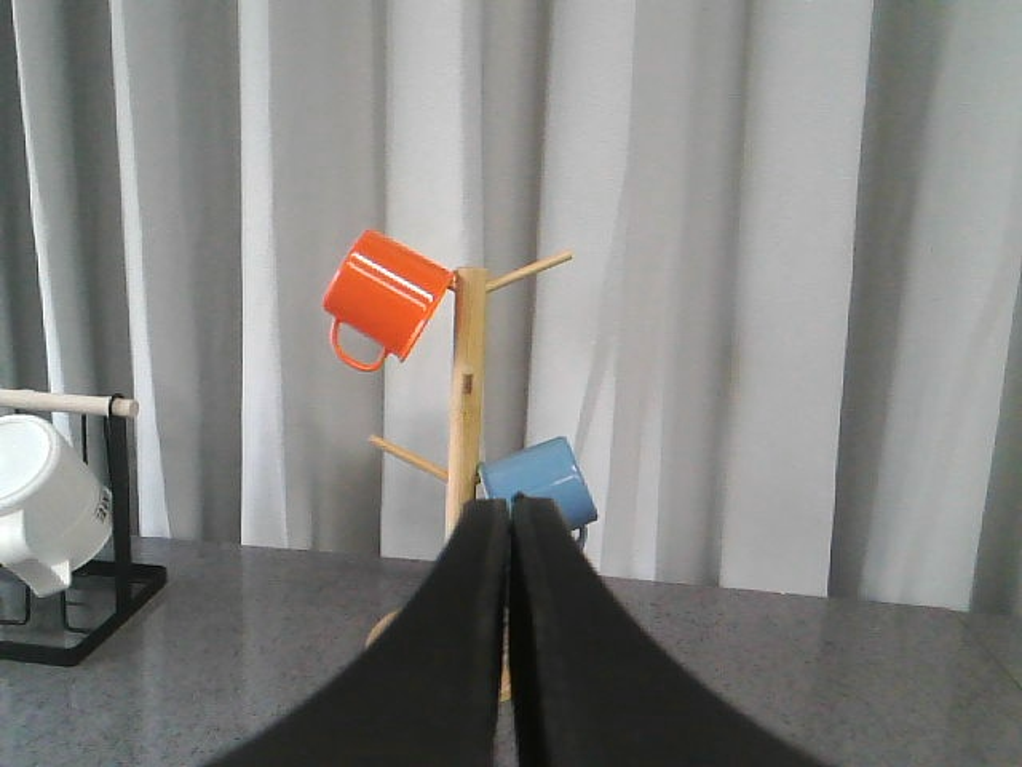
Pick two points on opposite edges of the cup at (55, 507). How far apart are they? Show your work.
True span ≈ 11.2 cm
Endpoints: (55, 429), (55, 592)
Span in the image = 592 − 429 = 163 px
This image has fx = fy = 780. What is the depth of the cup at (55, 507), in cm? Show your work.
Distance = focal length × true span ÷ span in the image = 780 × 11.2 ÷ 163 = 53.6 cm
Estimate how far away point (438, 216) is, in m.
0.653
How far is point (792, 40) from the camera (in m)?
0.615
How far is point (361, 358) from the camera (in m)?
0.731
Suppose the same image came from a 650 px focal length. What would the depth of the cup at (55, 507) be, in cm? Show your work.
Distance = focal length × true span ÷ span in the image = 650 × 11.2 ÷ 163 = 44.7 cm
